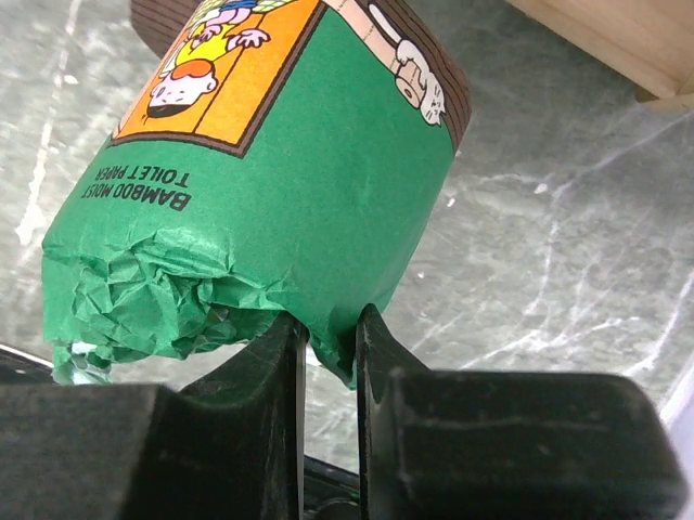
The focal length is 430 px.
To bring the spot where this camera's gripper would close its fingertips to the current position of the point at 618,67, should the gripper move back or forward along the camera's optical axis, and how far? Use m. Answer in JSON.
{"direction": "forward", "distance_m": 0.125}

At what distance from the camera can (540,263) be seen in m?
0.368

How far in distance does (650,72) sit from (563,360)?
244mm

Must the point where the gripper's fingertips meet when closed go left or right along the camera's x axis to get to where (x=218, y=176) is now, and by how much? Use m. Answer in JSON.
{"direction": "left", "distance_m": 0.030}

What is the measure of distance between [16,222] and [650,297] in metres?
0.564

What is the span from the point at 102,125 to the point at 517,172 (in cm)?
34.8

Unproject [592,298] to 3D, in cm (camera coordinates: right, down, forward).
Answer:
(21.0, 3.7, 37.4)

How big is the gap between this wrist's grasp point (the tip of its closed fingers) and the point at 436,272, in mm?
235

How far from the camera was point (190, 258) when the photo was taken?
0.325 ft

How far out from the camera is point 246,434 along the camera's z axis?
6.9 cm

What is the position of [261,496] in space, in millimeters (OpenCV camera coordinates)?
(-17, 45, 79)

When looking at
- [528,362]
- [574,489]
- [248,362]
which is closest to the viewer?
[574,489]

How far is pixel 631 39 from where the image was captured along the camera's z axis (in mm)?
266

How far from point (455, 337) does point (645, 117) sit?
23.8 cm

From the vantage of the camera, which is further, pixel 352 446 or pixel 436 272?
pixel 352 446

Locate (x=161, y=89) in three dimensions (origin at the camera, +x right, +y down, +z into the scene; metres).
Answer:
(-0.053, -0.045, 0.115)

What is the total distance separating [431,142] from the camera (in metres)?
0.143

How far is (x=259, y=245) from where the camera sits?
104 millimetres

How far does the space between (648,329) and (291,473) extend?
1.277 feet

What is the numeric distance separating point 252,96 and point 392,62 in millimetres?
47

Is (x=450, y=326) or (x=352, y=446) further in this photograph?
(x=352, y=446)

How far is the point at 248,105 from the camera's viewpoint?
0.358ft

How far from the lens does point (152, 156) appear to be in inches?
4.17

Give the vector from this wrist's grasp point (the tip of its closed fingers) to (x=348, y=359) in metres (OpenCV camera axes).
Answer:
(0.001, 0.015, -0.017)

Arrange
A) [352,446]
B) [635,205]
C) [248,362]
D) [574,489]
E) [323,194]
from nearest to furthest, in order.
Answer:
[574,489], [248,362], [323,194], [635,205], [352,446]

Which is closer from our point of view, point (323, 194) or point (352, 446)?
point (323, 194)

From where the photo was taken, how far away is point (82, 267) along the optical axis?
10.5 cm
